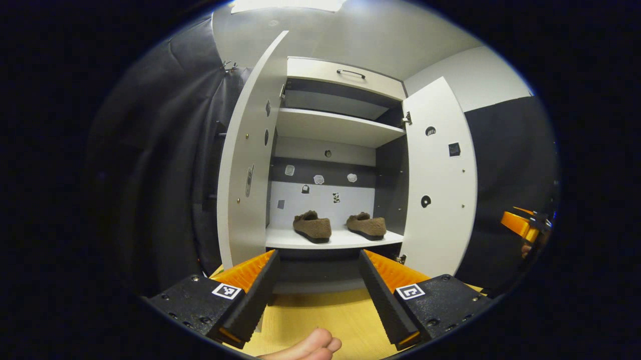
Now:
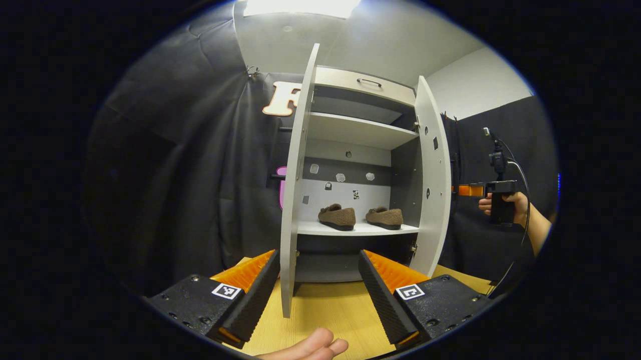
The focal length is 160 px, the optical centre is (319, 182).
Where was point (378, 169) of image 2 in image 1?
[362, 170]
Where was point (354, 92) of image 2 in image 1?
[334, 85]
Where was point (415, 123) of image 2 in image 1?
[403, 119]
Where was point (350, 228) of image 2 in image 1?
[325, 240]
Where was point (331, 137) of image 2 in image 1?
[307, 135]
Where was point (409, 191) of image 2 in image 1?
[394, 194]
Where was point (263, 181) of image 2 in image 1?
hidden
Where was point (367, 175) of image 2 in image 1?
[349, 176]
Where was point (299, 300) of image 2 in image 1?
[277, 311]
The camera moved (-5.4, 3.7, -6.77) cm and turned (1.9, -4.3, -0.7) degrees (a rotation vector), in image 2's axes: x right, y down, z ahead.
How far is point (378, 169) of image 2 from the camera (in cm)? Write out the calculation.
Same point in image 1: (362, 170)
Lens distortion: small
Without the rotation = (362, 170) rotated by (-1.9, 4.3, 0.7) degrees = (375, 176)
Shift in y = 176 - 169 = 7 px, too small to triangulate
Depth ≈ 79.9 cm
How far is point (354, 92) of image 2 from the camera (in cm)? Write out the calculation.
Same point in image 1: (334, 85)
Lens distortion: too large to triangulate
Depth ≈ 56.2 cm
